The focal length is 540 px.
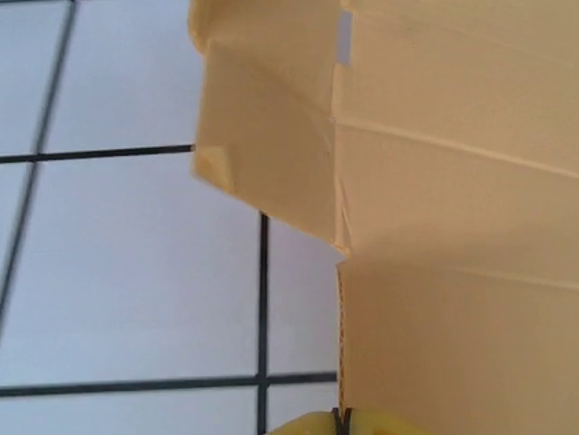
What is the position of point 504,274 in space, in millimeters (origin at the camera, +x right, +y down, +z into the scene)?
(75, 20, 183)

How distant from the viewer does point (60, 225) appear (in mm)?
225

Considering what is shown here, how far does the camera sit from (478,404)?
16.3cm

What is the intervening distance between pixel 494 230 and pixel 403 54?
0.267ft

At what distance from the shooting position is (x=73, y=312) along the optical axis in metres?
0.206

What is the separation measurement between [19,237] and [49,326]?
1.69 inches

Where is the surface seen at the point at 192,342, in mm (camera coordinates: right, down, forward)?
(-35, 45, 195)

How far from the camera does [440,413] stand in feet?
0.531

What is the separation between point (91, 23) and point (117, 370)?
178 millimetres

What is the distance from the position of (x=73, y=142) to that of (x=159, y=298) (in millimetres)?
88

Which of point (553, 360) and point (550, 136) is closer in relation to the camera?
point (553, 360)

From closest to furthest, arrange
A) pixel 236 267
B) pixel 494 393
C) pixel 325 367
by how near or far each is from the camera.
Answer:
pixel 494 393 → pixel 325 367 → pixel 236 267

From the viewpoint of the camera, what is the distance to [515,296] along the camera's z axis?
179 mm

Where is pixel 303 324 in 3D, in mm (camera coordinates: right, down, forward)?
(5, 39, 193)

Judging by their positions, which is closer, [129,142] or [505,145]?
[505,145]

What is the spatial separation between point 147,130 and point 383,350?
0.469 ft

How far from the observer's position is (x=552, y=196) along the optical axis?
0.195 metres

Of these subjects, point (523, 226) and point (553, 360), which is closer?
point (553, 360)

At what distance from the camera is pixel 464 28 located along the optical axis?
22.3 cm

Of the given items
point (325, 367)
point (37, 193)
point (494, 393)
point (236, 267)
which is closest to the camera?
point (494, 393)

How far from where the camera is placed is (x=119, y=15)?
28.2 centimetres

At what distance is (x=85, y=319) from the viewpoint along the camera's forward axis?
0.204m

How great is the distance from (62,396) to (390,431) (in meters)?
0.149
